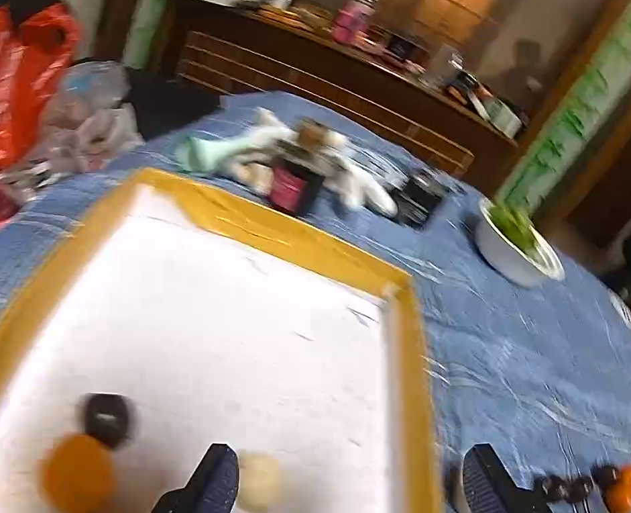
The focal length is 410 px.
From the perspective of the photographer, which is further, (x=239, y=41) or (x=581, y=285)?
(x=239, y=41)

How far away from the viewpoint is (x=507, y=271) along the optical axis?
500 millimetres

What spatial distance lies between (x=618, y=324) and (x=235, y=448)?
725 millimetres

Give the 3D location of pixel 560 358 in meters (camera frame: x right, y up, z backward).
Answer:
(0.291, -0.110, -0.416)

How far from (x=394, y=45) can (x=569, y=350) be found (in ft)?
3.810

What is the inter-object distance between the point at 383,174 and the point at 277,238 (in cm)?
30.2

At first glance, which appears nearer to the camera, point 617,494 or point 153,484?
point 153,484

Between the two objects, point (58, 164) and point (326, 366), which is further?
point (58, 164)

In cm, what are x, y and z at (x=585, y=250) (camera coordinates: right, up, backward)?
(296.0, 20.7, -389.6)

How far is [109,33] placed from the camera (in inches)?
49.68

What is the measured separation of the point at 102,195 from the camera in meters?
0.299

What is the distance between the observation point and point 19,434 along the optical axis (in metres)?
0.151

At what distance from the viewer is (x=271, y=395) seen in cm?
23.4

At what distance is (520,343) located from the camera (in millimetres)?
399

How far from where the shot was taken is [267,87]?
1.196 m

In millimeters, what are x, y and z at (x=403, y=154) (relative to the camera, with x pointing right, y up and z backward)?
(148, 182, -694)

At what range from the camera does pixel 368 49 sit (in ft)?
3.933

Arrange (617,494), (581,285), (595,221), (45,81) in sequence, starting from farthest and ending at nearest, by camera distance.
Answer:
(595,221), (581,285), (45,81), (617,494)

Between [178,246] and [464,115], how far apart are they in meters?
1.084

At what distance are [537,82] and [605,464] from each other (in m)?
1.268

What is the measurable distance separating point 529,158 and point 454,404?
128.8 cm

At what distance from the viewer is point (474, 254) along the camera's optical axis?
513mm

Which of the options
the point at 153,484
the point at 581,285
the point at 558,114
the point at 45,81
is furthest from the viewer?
the point at 558,114
